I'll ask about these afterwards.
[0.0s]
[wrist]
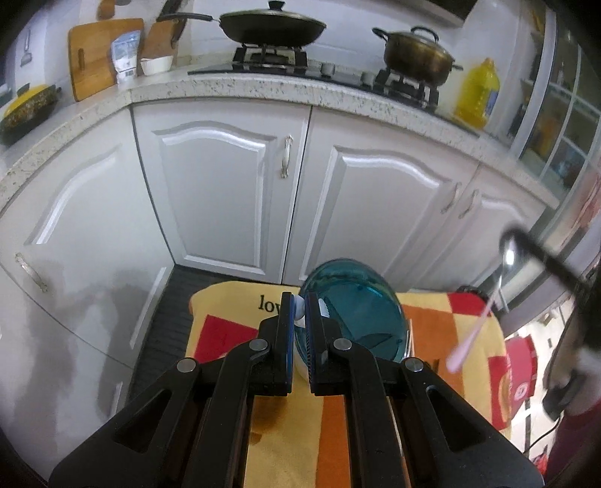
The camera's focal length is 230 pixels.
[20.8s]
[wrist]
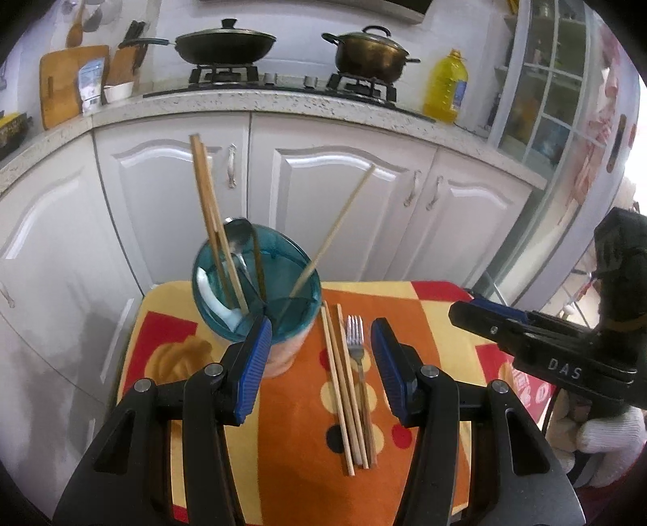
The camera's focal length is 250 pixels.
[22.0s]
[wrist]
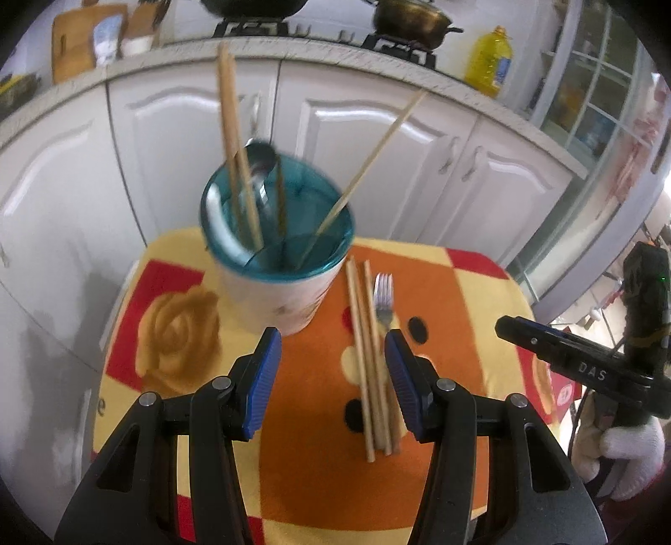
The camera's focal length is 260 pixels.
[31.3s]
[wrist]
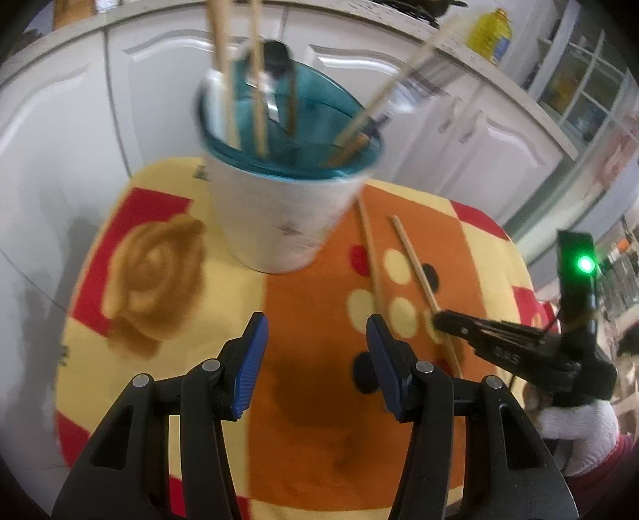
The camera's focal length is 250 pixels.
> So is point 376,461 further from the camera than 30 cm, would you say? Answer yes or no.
No
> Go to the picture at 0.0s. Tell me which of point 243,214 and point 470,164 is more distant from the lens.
point 243,214
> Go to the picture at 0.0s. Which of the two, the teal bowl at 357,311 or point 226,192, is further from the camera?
point 226,192
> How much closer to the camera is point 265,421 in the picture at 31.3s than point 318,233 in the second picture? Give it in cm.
53.9
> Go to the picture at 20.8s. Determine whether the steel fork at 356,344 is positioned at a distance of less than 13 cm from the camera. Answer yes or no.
No
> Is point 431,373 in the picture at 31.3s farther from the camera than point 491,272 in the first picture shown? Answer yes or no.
No
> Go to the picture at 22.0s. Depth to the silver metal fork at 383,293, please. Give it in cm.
31.6
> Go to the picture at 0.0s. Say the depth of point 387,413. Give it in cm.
4.7
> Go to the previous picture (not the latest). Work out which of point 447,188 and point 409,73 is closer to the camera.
point 409,73
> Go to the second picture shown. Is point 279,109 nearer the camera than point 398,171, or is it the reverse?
point 279,109
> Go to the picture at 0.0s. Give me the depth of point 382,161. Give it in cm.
48.5
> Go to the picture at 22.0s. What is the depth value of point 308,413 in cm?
21.5
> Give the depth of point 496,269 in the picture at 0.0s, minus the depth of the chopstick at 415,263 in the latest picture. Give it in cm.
48.5
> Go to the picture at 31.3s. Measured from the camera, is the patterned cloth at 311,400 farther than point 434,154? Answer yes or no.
No
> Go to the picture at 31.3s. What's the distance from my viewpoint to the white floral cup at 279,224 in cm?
14.3
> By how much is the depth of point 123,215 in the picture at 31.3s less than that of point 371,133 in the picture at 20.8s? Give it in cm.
29.3
